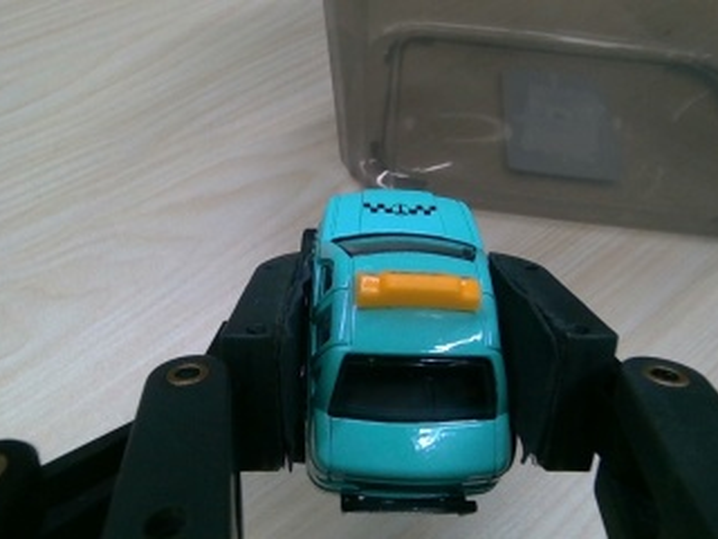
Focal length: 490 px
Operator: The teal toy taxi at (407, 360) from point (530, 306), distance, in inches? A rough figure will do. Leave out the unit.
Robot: 1
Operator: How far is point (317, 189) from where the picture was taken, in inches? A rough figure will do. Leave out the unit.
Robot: 8
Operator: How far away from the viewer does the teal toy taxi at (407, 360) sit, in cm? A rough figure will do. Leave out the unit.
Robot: 8
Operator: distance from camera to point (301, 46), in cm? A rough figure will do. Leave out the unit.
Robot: 26
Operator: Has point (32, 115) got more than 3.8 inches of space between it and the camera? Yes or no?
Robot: Yes
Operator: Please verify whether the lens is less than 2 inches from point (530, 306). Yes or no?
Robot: No
